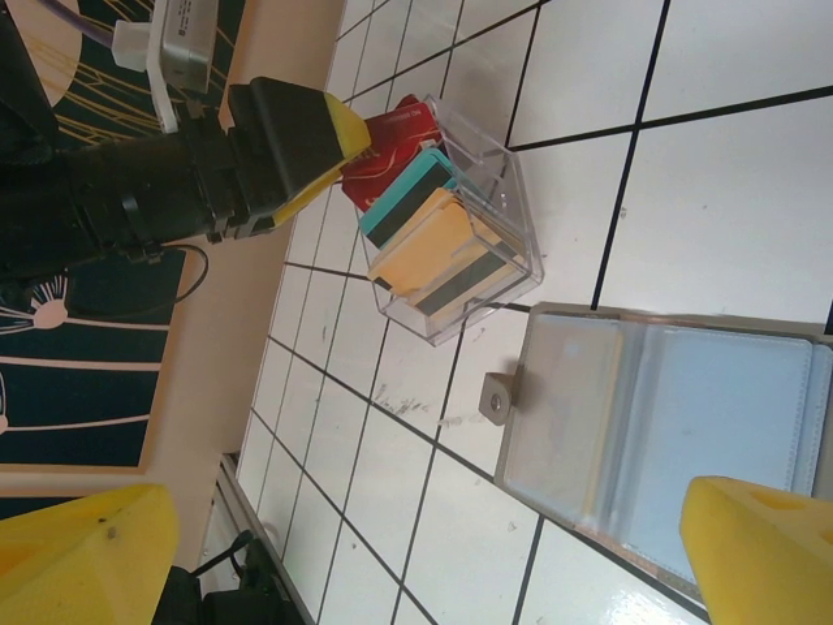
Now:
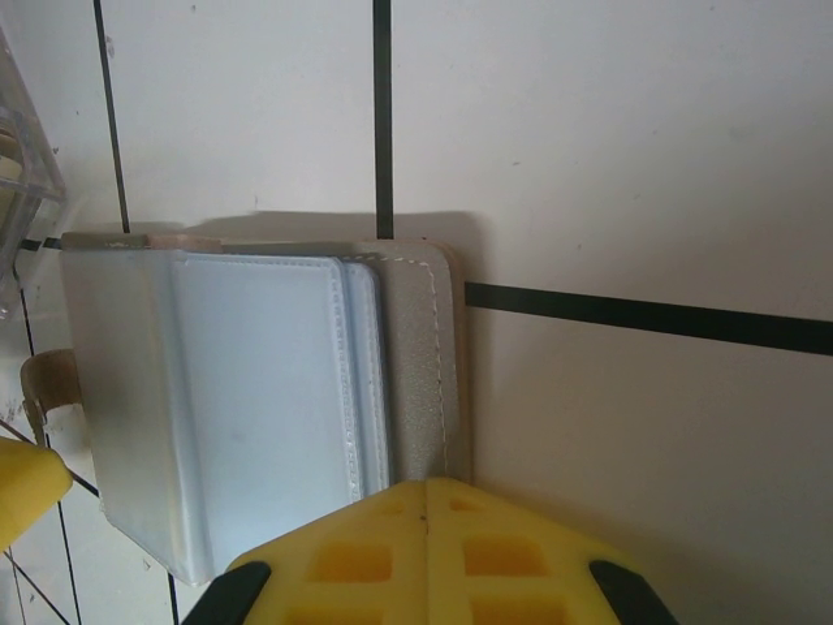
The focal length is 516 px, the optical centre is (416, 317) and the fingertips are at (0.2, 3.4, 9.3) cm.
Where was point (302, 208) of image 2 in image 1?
[764, 316]
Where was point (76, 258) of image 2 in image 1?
[553, 319]
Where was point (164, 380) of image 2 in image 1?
[615, 398]
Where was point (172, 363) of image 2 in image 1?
[628, 389]
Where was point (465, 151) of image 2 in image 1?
out of view
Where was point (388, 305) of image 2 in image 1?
out of view
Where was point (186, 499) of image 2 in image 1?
[611, 472]
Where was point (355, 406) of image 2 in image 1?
[802, 424]
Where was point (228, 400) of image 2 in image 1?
[678, 413]
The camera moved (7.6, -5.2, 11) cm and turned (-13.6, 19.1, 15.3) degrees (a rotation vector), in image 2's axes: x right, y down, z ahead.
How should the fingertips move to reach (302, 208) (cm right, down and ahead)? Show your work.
In image 1: (764, 316)
Lens distortion: small
With the camera's turn undone = (764, 316) rotated by (13.6, -19.1, -15.3) degrees = (538, 138)
Parallax in x = 538 - 302 = 236 px
Pixels from centre = 538 - 416 = 122 px
Depth = (focal length * move right - pixels from centre * move ahead) / parallax = (516 * 7.6 - 122 * 11) / 236 = (3921.6 - 1342) / 236 = 2579.6 / 236 = 10.9 cm
Right of the camera = (x - centre x) * depth / focal length = (302 - 416) * 10.9 / 516 = -2.4 cm
Down from the camera = (y - centre y) * depth / focal length = (208 - 317) * 10.9 / 516 = -2.3 cm
Offset = (right, down, depth) - fingertips = (-2.4, -2.3, 10.9) - (0.2, 3.4, 9.3) = (-2.6, -5.7, 1.6) cm
Between the fingers? no
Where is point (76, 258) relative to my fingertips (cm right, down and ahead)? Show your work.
In image 1: (553, 319)
Lens distortion: small
With the camera's turn undone = (553, 319) rotated by (13.6, -19.1, -15.3) degrees = (360, 183)
Parallax in x = 360 - 76 = 284 px
Pixels from centre = 360 - 416 = -56 px
Depth = (focal length * move right - pixels from centre * move ahead) / parallax = (516 * 7.6 - (-56) * 11) / 284 = (3921.6 - (-616)) / 284 = 4537.6 / 284 = 16.0 cm
Right of the camera: about -10.7 cm
Down from the camera: about -1.9 cm
Offset = (right, down, depth) - fingertips = (-10.7, -1.9, 16.0) - (0.2, 3.4, 9.3) = (-10.9, -5.3, 6.7) cm
Between the fingers? no
